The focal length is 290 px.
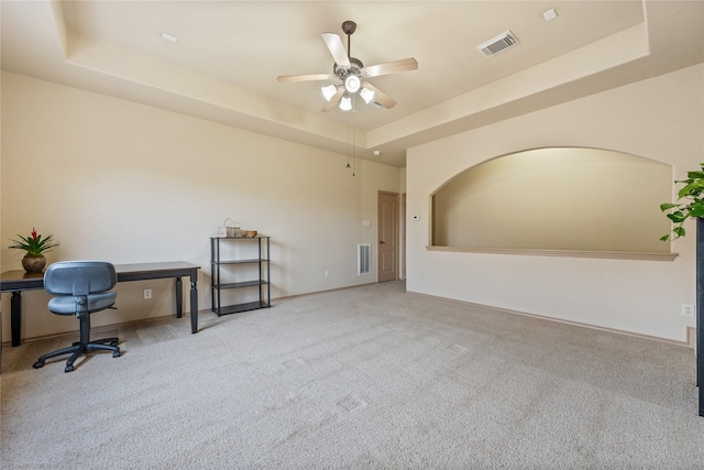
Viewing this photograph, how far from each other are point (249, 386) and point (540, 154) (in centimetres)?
620

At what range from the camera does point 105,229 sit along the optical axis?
11.7 ft

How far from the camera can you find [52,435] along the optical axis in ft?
5.52

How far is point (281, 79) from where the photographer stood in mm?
2871

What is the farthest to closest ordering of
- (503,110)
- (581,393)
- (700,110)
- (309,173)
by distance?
1. (309,173)
2. (503,110)
3. (700,110)
4. (581,393)

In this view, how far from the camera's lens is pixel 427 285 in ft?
17.7

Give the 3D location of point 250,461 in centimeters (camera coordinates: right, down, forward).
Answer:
(-52, 116, 149)

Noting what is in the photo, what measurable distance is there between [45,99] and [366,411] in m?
4.62

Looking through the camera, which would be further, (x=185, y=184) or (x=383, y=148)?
(x=383, y=148)

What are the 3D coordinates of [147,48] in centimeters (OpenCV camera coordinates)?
(-217, -198, 310)

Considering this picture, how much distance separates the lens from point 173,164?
4055mm

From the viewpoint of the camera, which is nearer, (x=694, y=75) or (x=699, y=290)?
(x=699, y=290)

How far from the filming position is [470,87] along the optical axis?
12.9ft

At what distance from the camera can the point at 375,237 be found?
679 cm

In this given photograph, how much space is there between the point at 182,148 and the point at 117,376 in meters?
3.00

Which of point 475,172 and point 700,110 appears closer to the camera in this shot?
point 700,110

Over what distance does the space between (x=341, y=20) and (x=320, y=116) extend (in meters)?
2.22

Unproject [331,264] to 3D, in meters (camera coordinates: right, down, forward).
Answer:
(-0.41, 0.60, 5.93)

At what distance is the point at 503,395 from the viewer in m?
2.10

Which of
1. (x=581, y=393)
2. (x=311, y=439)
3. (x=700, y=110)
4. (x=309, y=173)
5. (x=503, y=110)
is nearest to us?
(x=311, y=439)

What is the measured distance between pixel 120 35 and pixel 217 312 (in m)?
3.39

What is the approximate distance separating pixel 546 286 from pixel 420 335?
6.68ft

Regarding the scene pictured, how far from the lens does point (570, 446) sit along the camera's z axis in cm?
161
